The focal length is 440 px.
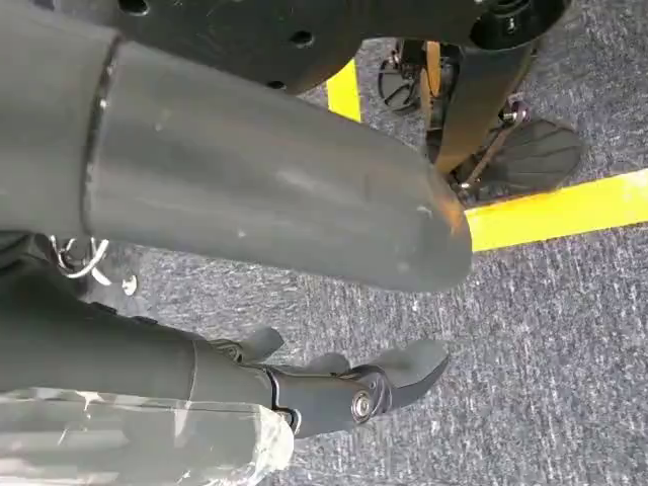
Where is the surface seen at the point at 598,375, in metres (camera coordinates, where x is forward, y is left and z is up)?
(0.467, -0.299, -0.144)

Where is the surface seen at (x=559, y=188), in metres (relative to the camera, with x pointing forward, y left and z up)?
(0.504, -0.274, 0.063)

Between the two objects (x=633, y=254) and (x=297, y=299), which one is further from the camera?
(x=297, y=299)

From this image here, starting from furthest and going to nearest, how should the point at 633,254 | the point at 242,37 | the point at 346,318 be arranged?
the point at 346,318
the point at 633,254
the point at 242,37

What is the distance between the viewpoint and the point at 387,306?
61.1 cm

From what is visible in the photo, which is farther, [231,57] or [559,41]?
[559,41]

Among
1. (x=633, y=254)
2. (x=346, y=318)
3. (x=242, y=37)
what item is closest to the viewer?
(x=242, y=37)

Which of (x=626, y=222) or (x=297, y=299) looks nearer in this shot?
(x=626, y=222)

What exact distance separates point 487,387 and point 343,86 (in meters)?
0.480

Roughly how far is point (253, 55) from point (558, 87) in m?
0.478

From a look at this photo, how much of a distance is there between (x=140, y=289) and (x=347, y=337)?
1.602 feet

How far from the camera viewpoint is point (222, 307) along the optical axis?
77.4cm

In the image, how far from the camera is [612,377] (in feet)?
1.514

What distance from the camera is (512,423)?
508 millimetres

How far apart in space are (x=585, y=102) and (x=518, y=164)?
97 mm

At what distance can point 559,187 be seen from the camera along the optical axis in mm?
504

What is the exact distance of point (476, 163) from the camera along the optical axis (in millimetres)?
487

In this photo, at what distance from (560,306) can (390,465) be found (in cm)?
30.1

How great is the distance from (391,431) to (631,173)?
42.5cm

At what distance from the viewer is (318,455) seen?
634mm

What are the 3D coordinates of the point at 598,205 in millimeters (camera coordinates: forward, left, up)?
(482, -307, 42)

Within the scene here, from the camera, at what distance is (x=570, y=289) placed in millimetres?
489

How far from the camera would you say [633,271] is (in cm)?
45.9
